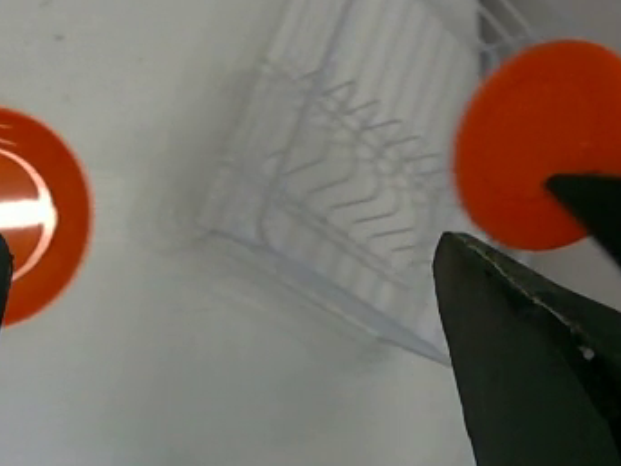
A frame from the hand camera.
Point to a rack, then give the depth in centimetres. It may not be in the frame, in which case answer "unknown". <358, 177>, 71.8cm
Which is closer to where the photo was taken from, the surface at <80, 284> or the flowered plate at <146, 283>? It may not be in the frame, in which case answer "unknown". unknown
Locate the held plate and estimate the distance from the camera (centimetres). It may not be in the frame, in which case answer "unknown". <553, 141>, 47.3cm
